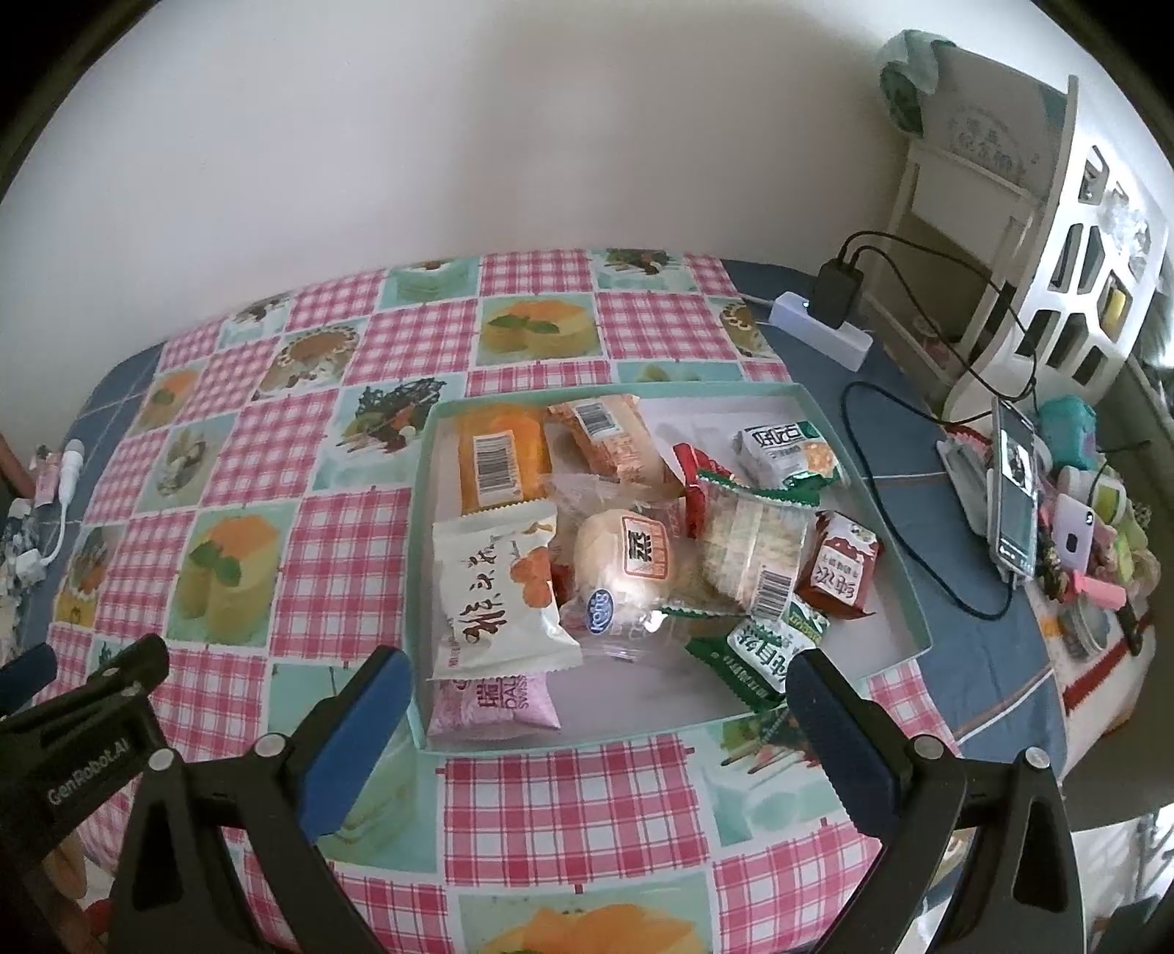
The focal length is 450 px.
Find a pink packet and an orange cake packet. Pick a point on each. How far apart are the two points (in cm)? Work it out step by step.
Pink packet: at (491, 705), depth ≈ 18.7 cm
Orange cake packet: at (504, 458), depth ≈ 25.7 cm
Difference across the image ≈ 11.9 cm
Depth difference = 25.7 - 18.7 = 7.0 cm
Straight-line distance = √(difference across the image² + depth difference²) = √(11.9² + 7.0²) = 13.8 cm
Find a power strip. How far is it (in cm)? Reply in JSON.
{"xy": [823, 332], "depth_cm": 40.8}
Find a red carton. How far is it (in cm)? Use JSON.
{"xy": [841, 566], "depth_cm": 24.2}
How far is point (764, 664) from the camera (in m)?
0.190
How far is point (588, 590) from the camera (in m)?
0.199
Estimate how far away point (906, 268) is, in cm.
47.4
